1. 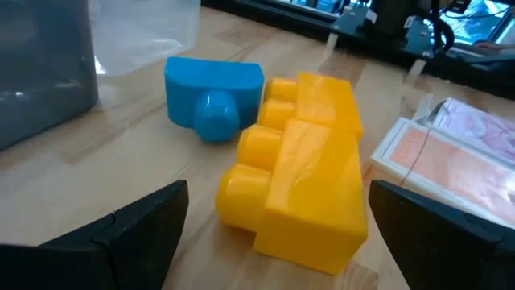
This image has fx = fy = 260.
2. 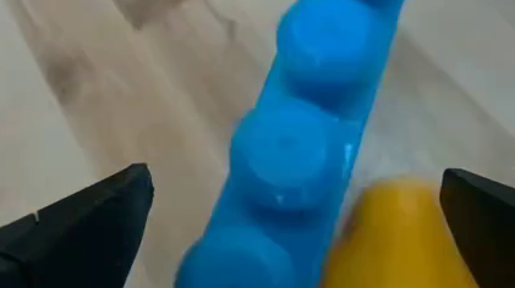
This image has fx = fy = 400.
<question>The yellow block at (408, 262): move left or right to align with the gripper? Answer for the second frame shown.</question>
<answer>left</answer>
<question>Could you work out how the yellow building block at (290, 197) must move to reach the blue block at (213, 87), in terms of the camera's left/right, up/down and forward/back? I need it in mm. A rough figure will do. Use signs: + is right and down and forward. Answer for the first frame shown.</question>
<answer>-39, -54, +56</answer>
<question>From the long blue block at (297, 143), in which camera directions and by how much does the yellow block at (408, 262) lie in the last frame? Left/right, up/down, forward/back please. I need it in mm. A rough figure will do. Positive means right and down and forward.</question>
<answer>+38, +40, +35</answer>
